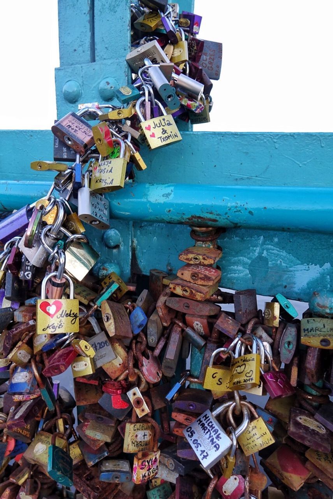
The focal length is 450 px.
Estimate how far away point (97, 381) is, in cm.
60.8
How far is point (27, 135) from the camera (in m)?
0.75
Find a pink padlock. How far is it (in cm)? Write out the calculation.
Position in the image: (276, 382)
Edges: (265, 351), (285, 396)
Size in pixels = √((285 - 265)² + (396 - 351)²) = 49 px
Actual size ≈ 5.9 cm
Depth = focal length × actual size / size in pixels = 450 × 5.9 / 49 = 54.2 cm
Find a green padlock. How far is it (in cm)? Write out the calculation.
Position in the image: (60, 462)
Edges: (55, 432), (65, 486)
Size in pixels = √((65 - 55)² + (486 - 432)²) = 55 px
Actual size ≈ 7.2 cm
Depth = focal length × actual size / size in pixels = 450 × 7.2 / 55 = 58.9 cm
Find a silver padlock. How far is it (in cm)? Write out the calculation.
Position in the image: (213, 435)
Edges: (196, 454), (242, 406)
Size in pixels = √((242 - 196)² + (454 - 406)²) = 66 px
Actual size ≈ 7.8 cm
Depth = focal length × actual size / size in pixels = 450 × 7.8 / 66 = 53.2 cm
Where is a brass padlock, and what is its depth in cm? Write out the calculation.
Position in the image: (110, 172)
Edges: (97, 192), (124, 143)
Size in pixels = √((124 - 97)² + (192 - 143)²) = 56 px
Actual size ≈ 6.8 cm
Depth = focal length × actual size / size in pixels = 450 × 6.8 / 56 = 54.6 cm
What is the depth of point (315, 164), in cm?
55.6
